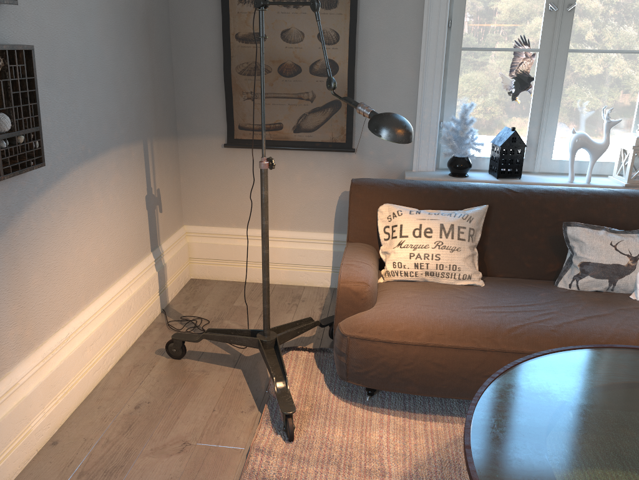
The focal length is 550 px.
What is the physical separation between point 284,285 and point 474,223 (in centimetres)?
143

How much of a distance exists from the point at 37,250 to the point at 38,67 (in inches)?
26.5

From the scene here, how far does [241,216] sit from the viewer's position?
138 inches

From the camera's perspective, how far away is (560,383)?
5.61ft

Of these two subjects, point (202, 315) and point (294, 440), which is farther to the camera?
point (202, 315)

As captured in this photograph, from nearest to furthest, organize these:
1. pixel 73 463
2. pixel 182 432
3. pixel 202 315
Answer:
1. pixel 73 463
2. pixel 182 432
3. pixel 202 315

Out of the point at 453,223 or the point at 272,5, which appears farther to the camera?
the point at 272,5

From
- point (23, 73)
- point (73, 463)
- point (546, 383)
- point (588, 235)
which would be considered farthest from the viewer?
point (588, 235)

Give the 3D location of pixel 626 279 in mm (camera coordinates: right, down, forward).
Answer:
(1355, 188, 2440)

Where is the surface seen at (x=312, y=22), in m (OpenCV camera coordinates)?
(-0.04, -1.18, 3.05)

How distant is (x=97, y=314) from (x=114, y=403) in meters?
0.40

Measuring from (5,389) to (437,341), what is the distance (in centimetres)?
157

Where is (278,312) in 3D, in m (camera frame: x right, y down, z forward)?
(-0.24, 0.44, 3.20)

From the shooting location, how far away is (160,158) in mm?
3160

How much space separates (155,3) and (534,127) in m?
2.21

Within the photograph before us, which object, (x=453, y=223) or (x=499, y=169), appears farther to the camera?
(x=499, y=169)

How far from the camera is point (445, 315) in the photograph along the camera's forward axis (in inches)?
88.3

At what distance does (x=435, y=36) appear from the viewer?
301 cm

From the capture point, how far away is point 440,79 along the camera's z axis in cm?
309

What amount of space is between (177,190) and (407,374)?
1941mm

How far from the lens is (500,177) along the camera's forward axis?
308 centimetres

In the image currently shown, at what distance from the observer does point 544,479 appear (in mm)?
1327

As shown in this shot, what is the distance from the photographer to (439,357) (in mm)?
2158
